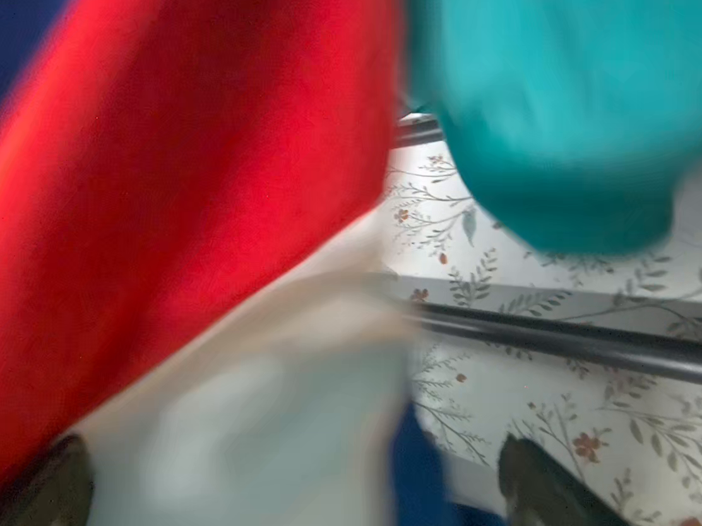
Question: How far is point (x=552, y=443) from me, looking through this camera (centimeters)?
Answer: 27.6

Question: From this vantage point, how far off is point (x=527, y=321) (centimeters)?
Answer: 27.8

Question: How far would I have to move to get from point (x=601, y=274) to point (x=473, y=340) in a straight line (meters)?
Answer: 0.091

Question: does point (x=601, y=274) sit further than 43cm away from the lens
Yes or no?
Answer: No.

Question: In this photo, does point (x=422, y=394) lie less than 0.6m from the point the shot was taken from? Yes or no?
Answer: Yes.

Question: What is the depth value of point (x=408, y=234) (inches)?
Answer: 15.7

